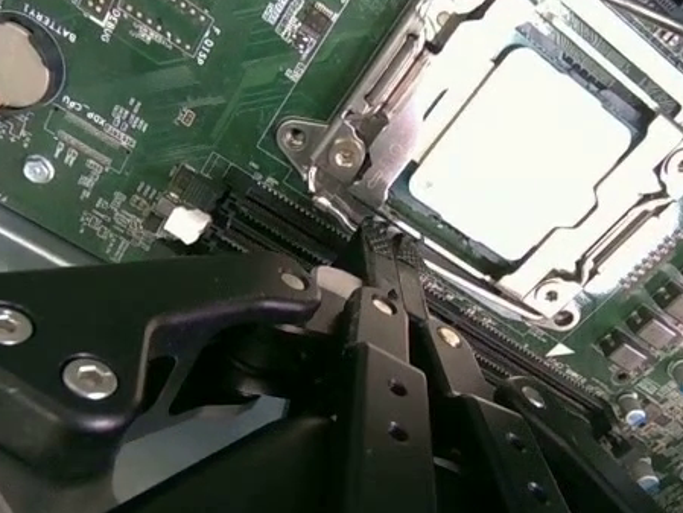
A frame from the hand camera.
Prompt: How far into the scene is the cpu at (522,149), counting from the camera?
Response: 14.7 centimeters

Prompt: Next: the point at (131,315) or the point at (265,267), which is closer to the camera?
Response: the point at (131,315)

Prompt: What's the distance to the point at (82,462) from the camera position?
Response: 6.6 centimeters

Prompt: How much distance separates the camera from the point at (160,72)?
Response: 14.9 centimeters

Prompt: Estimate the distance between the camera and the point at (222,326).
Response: 9.6 centimeters

